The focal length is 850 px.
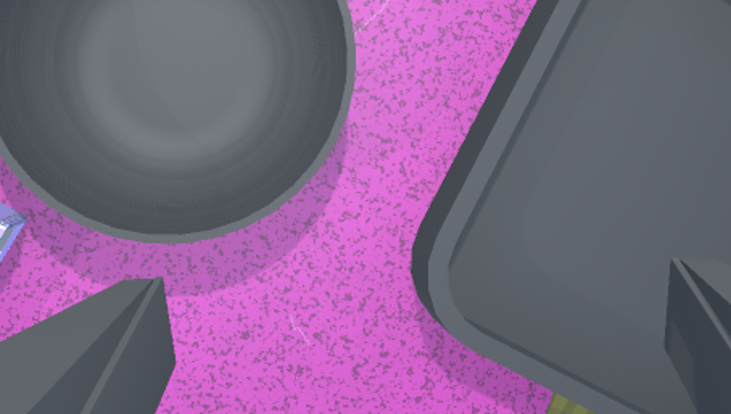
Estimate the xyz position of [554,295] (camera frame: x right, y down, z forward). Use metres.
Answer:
(0.076, 0.035, 0.340)

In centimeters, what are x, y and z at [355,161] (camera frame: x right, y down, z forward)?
(-0.4, -1.8, 32.7)

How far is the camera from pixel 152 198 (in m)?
0.301

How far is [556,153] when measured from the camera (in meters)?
0.336

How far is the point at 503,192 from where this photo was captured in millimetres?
334

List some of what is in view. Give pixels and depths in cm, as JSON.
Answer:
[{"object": "bowl", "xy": [161, 55], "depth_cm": 30.9}, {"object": "tray", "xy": [664, 157], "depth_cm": 34.2}]

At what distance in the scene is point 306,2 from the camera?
0.299 metres

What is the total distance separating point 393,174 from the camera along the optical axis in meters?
0.330

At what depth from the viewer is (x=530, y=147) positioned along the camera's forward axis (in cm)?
33.4

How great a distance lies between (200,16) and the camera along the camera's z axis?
31.0 centimetres

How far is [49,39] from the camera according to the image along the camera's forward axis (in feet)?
0.970

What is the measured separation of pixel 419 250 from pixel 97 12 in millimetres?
147
